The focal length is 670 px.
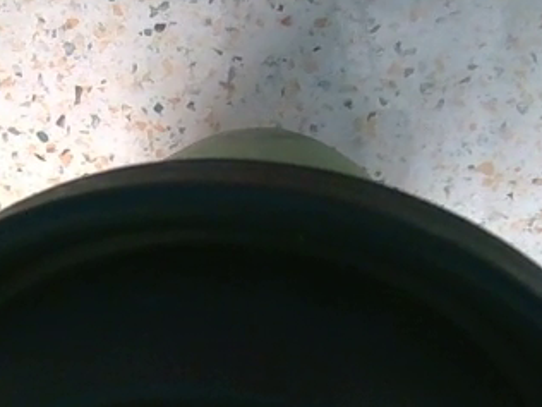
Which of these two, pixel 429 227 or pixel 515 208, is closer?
pixel 429 227

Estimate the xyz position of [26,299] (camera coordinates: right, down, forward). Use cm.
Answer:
(-2.3, 0.9, 6.0)

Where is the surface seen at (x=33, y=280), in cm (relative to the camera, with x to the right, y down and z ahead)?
(-2.2, 0.7, 6.0)

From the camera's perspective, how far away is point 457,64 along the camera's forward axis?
177 mm

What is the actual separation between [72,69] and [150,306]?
13.7 cm

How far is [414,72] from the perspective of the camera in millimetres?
177

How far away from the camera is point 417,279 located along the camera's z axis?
0.058 m

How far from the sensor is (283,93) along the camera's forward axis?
0.179 m

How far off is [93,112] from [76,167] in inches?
0.63

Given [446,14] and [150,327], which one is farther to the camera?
[446,14]

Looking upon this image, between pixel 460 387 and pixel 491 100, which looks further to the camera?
pixel 491 100

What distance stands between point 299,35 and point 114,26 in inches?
1.87

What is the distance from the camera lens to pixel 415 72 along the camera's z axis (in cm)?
17.7

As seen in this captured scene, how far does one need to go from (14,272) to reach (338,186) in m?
0.030

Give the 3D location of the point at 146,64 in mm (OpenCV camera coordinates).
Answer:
(-33, -36, 177)

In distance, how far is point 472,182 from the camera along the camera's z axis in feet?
0.604

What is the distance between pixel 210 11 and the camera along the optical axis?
174 millimetres

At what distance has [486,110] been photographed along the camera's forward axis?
0.180 meters

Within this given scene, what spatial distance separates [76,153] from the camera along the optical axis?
0.597 feet
